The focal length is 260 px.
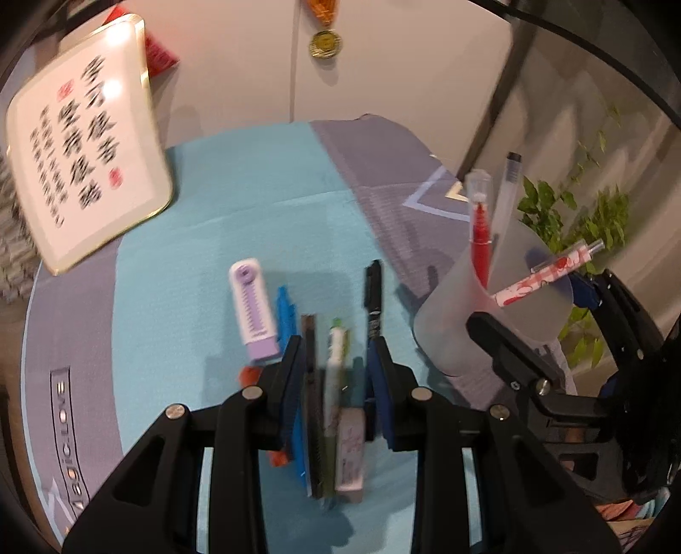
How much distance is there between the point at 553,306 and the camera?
115 mm

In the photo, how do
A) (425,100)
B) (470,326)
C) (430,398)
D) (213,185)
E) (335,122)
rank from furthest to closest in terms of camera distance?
(425,100) > (335,122) > (213,185) > (470,326) > (430,398)

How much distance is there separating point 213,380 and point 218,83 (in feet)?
1.722

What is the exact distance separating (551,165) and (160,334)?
821 mm

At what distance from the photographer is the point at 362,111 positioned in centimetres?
51.6

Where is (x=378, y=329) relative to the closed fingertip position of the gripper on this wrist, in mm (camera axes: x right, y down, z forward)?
(26, 1, 51)

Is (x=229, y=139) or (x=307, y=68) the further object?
(x=307, y=68)

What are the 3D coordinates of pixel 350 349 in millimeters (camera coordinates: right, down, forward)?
(6, 49, 178)

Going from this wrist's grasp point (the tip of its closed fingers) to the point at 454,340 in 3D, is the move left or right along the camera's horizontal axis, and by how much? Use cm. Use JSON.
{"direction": "right", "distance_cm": 6.6}

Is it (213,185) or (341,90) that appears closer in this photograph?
(213,185)

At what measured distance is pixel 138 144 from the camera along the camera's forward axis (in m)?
0.172

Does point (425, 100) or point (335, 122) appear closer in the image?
point (335, 122)

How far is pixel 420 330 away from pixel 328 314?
0.220 ft

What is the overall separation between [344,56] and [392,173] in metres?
0.343

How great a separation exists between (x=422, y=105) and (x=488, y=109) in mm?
234

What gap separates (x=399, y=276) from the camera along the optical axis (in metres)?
0.215

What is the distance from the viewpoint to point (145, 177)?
193mm

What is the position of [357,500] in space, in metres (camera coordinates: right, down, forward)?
(0.010, 0.137, 0.118)

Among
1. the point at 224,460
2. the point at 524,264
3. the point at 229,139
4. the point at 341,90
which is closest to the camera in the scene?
the point at 224,460

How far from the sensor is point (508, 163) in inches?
3.94

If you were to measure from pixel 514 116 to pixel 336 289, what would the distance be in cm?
78.3

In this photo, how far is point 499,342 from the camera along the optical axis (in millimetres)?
97

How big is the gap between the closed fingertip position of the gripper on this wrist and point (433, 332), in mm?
65

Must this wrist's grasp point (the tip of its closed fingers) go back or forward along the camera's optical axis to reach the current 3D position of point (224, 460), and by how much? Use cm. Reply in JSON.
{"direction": "back", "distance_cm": 8.3}

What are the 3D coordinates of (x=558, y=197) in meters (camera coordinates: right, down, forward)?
(0.414, -0.154, 0.354)

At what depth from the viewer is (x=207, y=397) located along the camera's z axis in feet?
0.480

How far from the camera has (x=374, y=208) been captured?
0.833 ft
